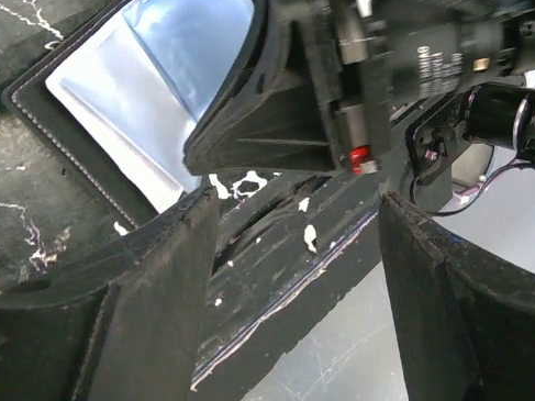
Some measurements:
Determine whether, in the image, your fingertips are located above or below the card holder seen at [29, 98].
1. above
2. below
2
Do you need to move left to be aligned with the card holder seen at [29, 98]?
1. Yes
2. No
1
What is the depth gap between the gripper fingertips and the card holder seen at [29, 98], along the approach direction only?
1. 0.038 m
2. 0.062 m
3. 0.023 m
2
